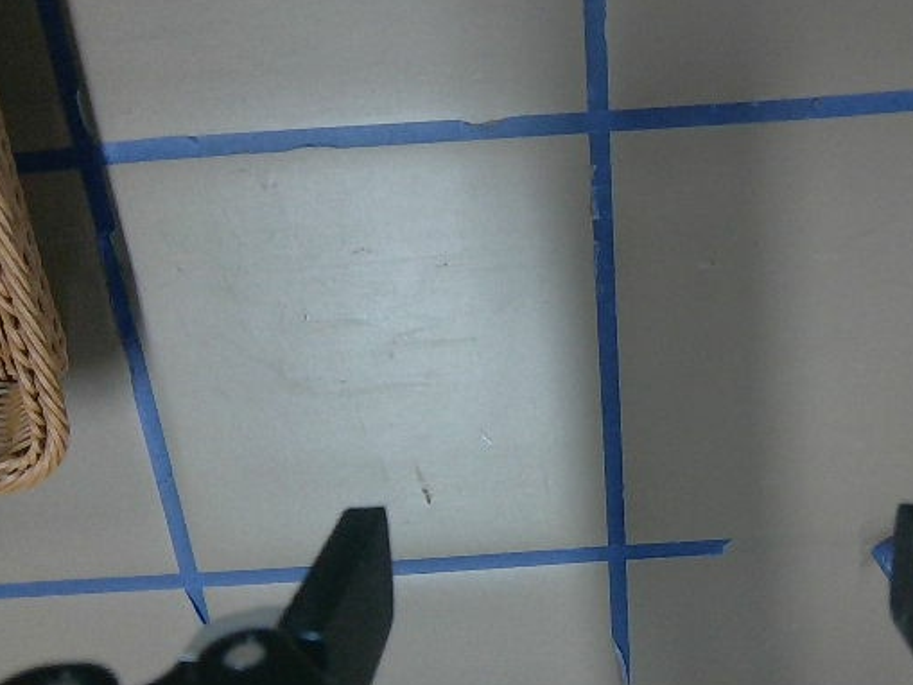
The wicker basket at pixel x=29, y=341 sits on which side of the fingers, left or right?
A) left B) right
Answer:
A
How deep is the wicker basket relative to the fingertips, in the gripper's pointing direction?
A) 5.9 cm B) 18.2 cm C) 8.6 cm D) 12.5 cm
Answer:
B
